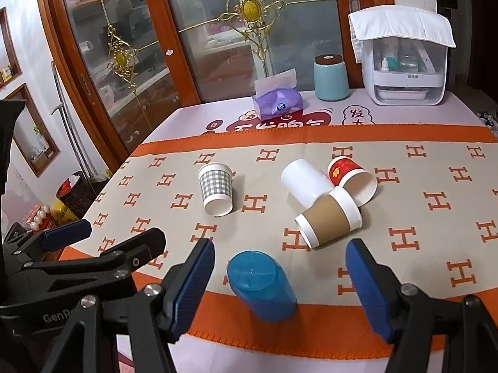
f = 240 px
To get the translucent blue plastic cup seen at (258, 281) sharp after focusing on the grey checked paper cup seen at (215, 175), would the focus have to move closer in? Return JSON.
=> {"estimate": "yes"}
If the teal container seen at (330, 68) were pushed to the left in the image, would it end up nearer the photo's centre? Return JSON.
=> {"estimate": "yes"}
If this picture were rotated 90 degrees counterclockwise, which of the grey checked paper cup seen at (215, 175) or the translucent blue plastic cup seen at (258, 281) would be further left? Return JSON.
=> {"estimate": "the grey checked paper cup"}
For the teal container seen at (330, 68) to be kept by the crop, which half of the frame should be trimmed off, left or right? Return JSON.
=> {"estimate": "left"}
